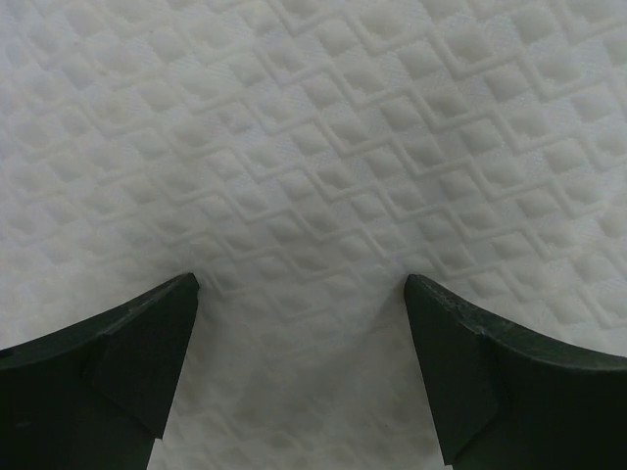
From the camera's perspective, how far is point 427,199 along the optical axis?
134 millimetres

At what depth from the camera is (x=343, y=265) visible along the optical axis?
141mm

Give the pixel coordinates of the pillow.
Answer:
[313,147]

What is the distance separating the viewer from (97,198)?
0.144 meters

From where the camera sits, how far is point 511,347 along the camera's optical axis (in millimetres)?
76

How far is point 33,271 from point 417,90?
0.532 feet

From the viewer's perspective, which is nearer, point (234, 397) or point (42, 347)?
point (42, 347)

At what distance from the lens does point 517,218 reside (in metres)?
0.130

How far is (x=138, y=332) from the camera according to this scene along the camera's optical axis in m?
0.103

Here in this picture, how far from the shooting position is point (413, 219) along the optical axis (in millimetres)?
137

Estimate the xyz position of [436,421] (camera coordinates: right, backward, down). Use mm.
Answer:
(37, -117, 56)

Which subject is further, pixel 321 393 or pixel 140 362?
pixel 321 393

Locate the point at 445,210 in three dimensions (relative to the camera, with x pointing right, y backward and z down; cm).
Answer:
(4.5, -13.4, -1.1)

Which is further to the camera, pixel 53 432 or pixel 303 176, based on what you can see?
pixel 303 176

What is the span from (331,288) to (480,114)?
0.257ft

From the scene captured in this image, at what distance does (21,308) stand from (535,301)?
0.662 ft

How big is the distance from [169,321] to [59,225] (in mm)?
66

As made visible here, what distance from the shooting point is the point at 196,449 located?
17.0cm
